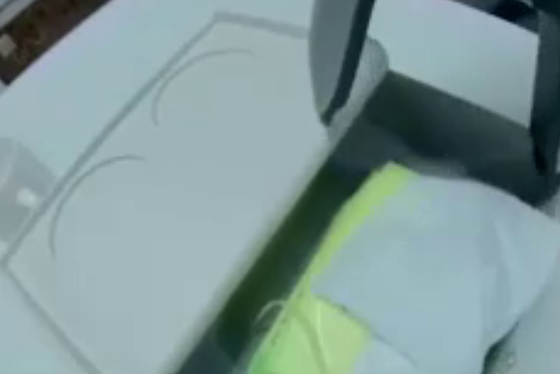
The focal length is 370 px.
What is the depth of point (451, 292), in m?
0.137
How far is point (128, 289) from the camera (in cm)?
18.0
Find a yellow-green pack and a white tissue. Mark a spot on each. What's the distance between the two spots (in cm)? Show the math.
Yellow-green pack: pixel (324, 358), depth ≈ 14.9 cm
White tissue: pixel (460, 299), depth ≈ 13.5 cm
Difference in the image plane ≈ 5.9 cm
Depth difference = 14.9 - 13.5 = 1.4 cm
Straight-line distance = √(difference in the image plane² + depth difference²) = √(5.9² + 1.4²) = 6.1 cm
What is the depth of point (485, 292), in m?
0.134
